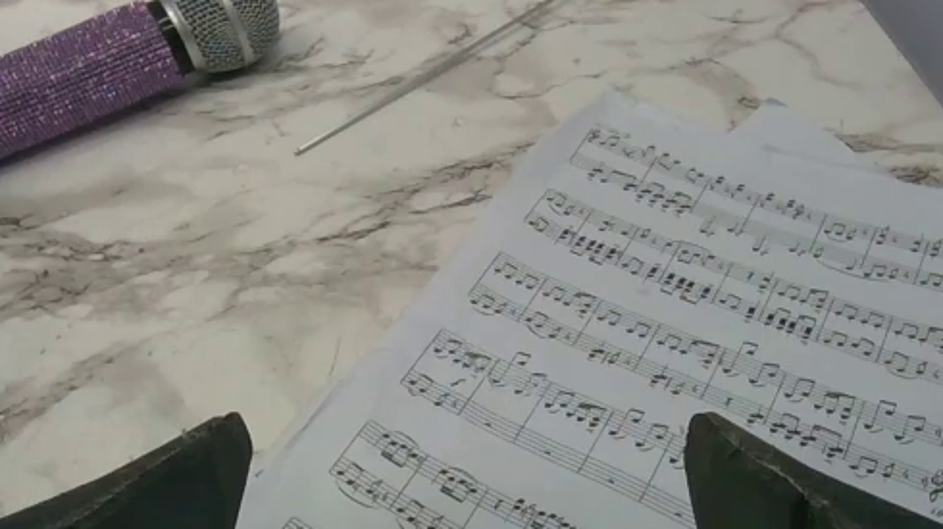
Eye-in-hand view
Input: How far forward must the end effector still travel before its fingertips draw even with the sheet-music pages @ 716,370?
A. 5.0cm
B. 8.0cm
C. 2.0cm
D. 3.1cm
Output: B. 8.0cm
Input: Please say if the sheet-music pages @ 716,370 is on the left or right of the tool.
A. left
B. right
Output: B. right
